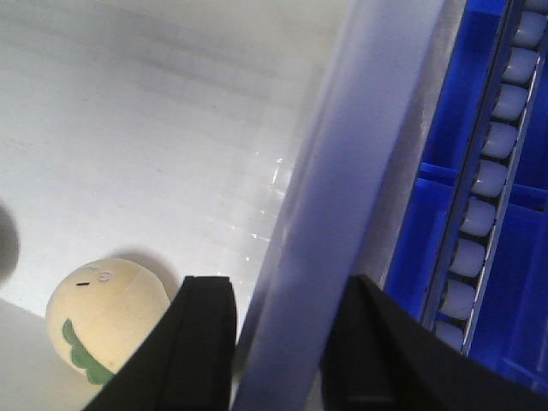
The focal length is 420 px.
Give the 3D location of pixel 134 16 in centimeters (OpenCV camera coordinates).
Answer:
(-10.9, -13.7, 33.4)

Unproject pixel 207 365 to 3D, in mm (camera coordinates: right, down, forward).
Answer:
(-12, 31, 76)

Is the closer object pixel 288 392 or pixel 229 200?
pixel 288 392

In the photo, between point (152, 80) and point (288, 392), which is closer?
point (288, 392)

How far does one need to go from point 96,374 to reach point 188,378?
21.3 centimetres

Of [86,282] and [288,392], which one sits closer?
[288,392]

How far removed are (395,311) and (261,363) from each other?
31 millimetres

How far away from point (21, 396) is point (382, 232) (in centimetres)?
22.4

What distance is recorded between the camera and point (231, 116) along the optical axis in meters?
0.316

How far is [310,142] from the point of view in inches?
3.59

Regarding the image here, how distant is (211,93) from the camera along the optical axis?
319 mm

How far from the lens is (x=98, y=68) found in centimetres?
33.6

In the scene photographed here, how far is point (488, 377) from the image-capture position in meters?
0.069

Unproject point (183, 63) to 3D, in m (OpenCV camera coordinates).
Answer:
(-0.069, -0.098, 0.325)

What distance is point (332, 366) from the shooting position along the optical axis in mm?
86

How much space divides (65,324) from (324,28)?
0.223m

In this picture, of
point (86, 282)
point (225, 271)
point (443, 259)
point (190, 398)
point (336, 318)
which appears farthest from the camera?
point (443, 259)

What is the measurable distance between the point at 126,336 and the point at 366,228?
20.3cm

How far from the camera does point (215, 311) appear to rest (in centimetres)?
9.4

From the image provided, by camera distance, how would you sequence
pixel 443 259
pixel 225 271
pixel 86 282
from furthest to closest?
1. pixel 443 259
2. pixel 225 271
3. pixel 86 282

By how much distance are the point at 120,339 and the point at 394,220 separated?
184mm

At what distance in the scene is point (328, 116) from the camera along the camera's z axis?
0.292 feet

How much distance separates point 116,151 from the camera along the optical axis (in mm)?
329
